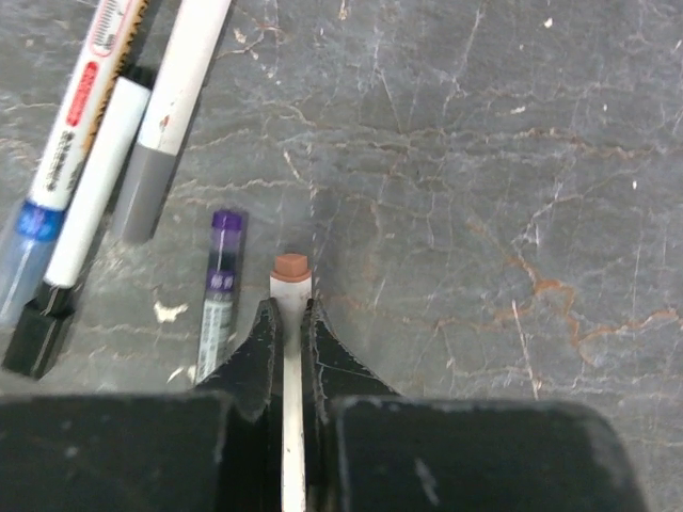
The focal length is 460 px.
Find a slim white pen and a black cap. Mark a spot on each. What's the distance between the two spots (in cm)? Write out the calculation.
Slim white pen: pixel (194, 32), depth: about 13.3 cm
Black cap: pixel (41, 331), depth: about 14.5 cm
Difference across the image: about 10.3 cm
Depth difference = 14.5 - 13.3 = 1.2 cm
Total distance = sqrt(difference across the image^2 + depth difference^2) = sqrt(10.3^2 + 1.2^2) = 10.4 cm
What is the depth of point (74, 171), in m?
0.14
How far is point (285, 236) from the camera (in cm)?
15.4
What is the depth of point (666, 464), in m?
0.18
